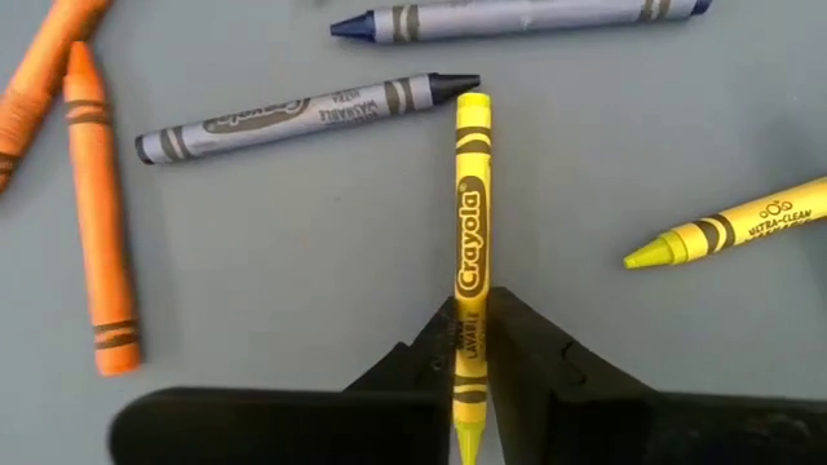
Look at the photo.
### How far apart, point to point, are the orange crayon at x=100, y=212 and the yellow crayon at x=471, y=258 in inches? Format: JSON
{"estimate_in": 3.7}

### What distance is the grey crayon at x=304, y=115 from the camera at in inches? Format: JSON
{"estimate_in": 4.0}

### Can you estimate how long the grey crayon at x=304, y=115 is in inches? Format: JSON
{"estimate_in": 3.5}

### Along the viewing direction, how far away is the blue crayon at x=518, y=20 in inches? Format: JSON
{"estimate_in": 3.8}

### Need depth of the yellow crayon at x=471, y=258 from the camera. [inches] Format: JSON
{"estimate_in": 3.7}

### Give me the depth of the orange crayon at x=100, y=212. [inches] Format: JSON
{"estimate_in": 4.1}

### Estimate the real-world distance between the blue-grey table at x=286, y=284 and the grey crayon at x=304, y=115. [inches] Format: JSON
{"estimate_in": 1.7}

### Work out how far the blue-grey table is from the camera's viewpoint. [inches] Format: JSON
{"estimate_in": 4.2}

